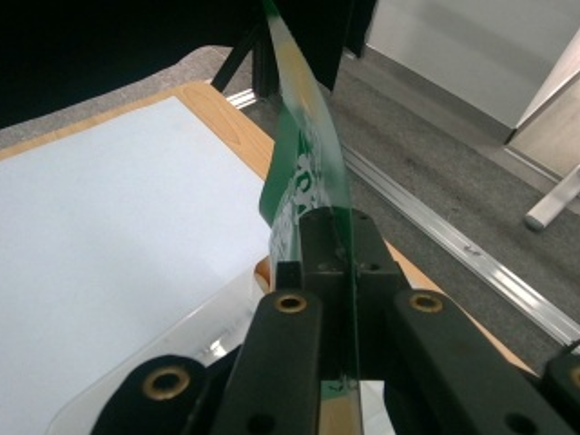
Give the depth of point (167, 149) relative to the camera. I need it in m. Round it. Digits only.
0.5

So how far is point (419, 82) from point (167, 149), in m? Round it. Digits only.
1.5

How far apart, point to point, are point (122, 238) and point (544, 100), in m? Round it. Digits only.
1.7

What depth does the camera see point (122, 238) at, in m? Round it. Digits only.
0.4

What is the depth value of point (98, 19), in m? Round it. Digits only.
1.1

